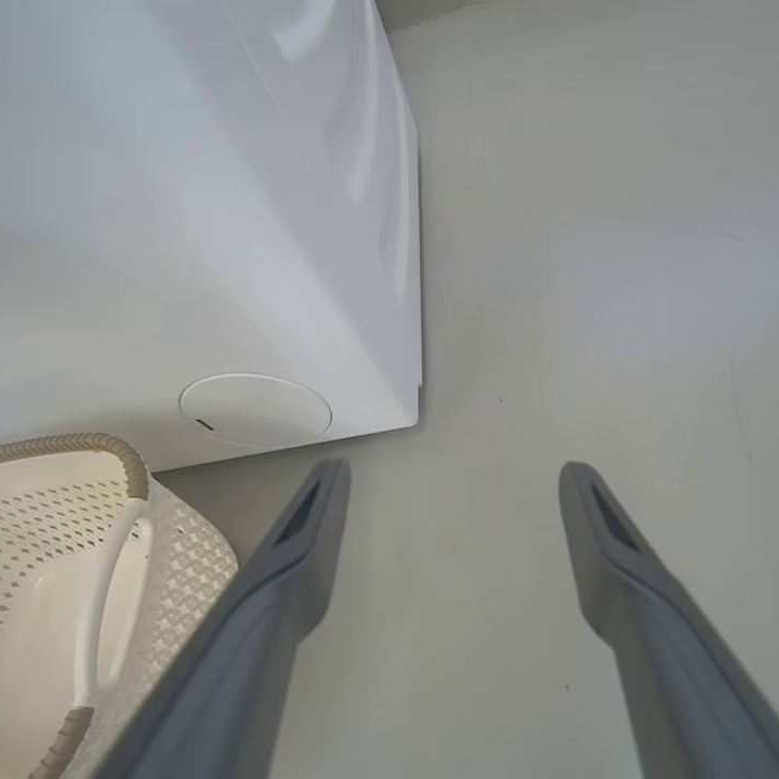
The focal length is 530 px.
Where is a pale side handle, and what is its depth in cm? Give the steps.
Location: (88, 688)
Edges: (88, 706), (123, 507)
Apparent span = √((123 − 88)² + (706 − 507)²) = 202 px
Physical span ≈ 9.4 cm
Distance = focal length × physical span ÷ apparent span = 530 × 9.4 ÷ 202 = 24.7 cm
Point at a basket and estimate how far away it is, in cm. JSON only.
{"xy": [40, 569], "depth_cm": 45.5}
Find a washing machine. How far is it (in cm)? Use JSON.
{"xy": [83, 203], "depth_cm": 22.3}
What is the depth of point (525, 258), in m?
0.488
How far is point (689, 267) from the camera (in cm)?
43.1
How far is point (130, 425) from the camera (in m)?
0.384
